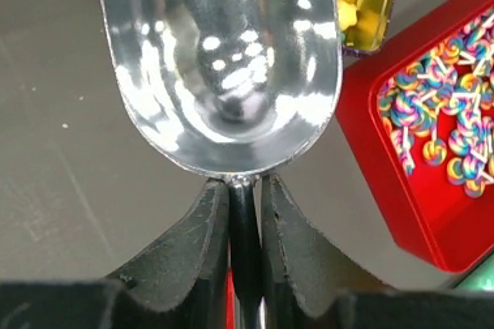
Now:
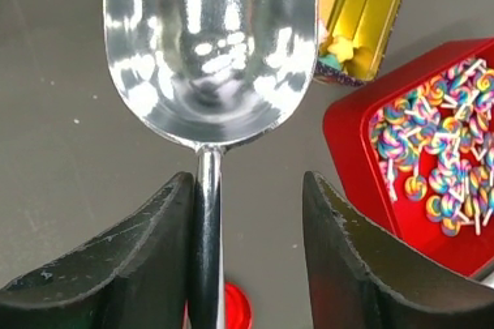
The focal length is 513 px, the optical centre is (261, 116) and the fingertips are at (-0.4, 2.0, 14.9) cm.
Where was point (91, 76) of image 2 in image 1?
[76, 77]
